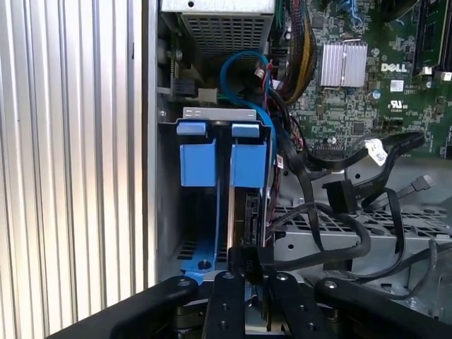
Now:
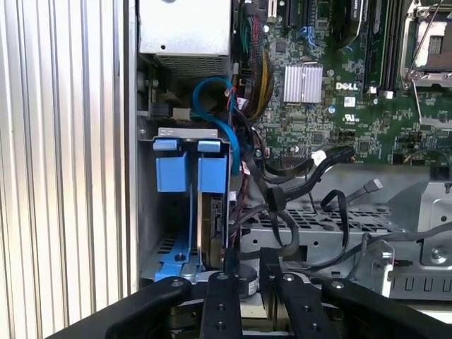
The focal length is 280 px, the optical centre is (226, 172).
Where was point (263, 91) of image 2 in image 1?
[303, 68]
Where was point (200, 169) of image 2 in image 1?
[233, 158]
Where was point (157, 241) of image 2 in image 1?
[177, 245]
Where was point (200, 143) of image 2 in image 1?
[234, 126]
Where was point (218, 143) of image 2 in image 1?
[257, 126]
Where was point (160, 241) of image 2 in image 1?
[180, 245]
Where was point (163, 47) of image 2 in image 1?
[191, 4]
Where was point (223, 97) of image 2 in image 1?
[254, 77]
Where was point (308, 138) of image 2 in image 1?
[347, 127]
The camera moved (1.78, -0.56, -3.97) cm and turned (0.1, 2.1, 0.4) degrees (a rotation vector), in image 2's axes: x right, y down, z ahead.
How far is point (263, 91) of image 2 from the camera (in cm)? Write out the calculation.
Match in image 1: (303, 68)
Lens distortion: small
Corrected for the turn = (303, 68) rotated by (-0.1, -2.1, -0.4) degrees = (291, 69)
Disparity in x = 291 - 263 = 28 px
Pixels from centre = 291 - 226 = 65 px
Depth = (focal length * move right - pixels from centre * move ahead) / disparity = (280 * 1.78 - 65 * (-3.97)) / 28 = (498.4 - (-258.05)) / 28 = 756.45 / 28 = 27.0 cm
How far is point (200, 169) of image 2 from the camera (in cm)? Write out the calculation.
Match in image 1: (233, 158)
Lens distortion: small
Corrected for the turn = (233, 158) rotated by (-0.1, -2.1, -0.4) degrees = (223, 158)
Disparity in x = 223 - 200 = 23 px
Pixels from centre = 223 - 226 = -3 px
Depth = (focal length * move right - pixels from centre * move ahead) / disparity = (280 * 1.78 - (-3) * (-3.97)) / 23 = (498.4 - 11.91) / 23 = 486.49 / 23 = 21.2 cm
